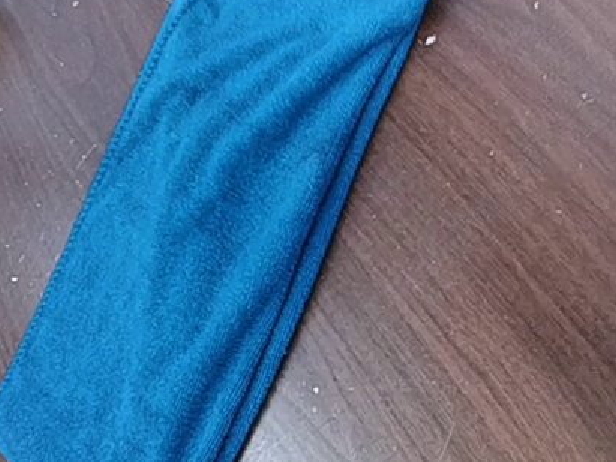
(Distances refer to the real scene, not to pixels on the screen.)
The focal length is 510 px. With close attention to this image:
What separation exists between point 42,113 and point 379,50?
0.221 metres

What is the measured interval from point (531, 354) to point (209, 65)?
0.194 metres

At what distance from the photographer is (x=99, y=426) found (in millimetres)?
222

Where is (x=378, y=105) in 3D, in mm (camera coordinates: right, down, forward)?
(30, -54, 213)

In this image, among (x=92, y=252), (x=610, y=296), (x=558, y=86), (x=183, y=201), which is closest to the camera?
(x=610, y=296)

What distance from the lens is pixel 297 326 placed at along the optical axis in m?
0.209

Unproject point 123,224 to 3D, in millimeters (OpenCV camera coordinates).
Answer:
(-90, -4, 239)

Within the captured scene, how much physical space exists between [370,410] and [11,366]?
20.3cm

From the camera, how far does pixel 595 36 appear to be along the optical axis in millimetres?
189

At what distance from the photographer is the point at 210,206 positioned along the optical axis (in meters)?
0.220

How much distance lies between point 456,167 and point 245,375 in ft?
0.399

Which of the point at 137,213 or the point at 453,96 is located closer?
the point at 453,96

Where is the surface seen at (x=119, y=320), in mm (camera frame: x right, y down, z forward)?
(-91, 43, 232)

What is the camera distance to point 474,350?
18.2 centimetres

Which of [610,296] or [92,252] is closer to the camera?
[610,296]

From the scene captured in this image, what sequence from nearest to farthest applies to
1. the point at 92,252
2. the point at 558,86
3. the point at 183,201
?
the point at 558,86 → the point at 183,201 → the point at 92,252

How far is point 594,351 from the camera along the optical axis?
166 mm

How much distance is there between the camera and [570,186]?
18.2 cm

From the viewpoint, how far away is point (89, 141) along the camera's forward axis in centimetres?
27.3

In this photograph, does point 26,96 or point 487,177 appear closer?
point 487,177

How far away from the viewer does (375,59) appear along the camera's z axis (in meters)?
0.212

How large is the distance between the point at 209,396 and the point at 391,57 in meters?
0.167

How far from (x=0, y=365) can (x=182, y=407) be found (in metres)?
0.148
